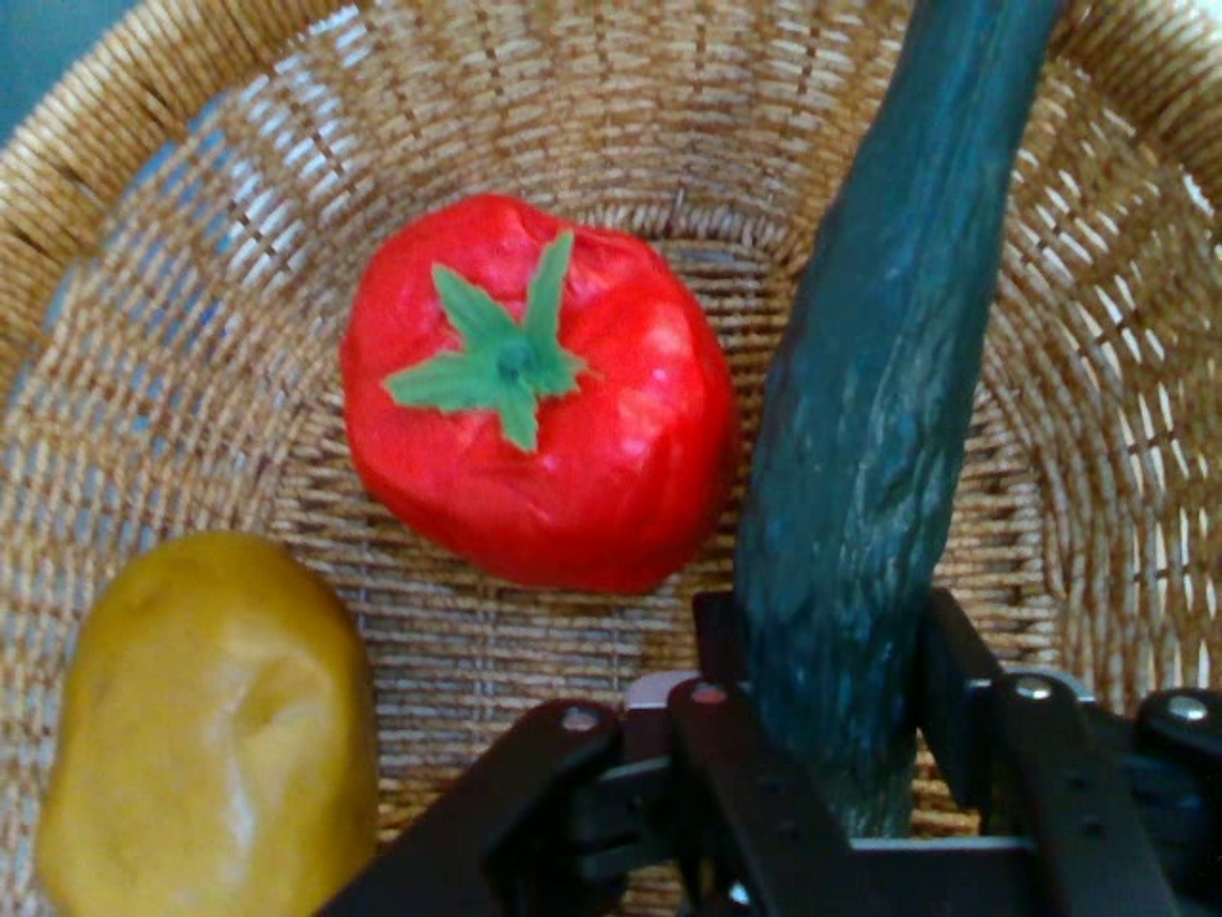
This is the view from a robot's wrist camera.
To guard the yellow-brown potato against a sideways collision with the red tomato seen at (569,467), on which side of the yellow-brown potato should a bumper go, right or left? Answer: right
If detections are sorted by top-left-origin y in descending order, which comes first, the red tomato seen at (569,467) or the yellow-brown potato? Answer: the yellow-brown potato
Which word wrongly describes where the red tomato seen at (569,467) is relative to the yellow-brown potato, left or right? Answer: left
Which side edge of the image, left or right, would the wicker basket seen at (201,191) reach first if pushed sideways along the shortest route out? Answer: left
Viewed upside down, would the yellow-brown potato look higher in the photo than the red tomato seen at (569,467)? Answer: yes
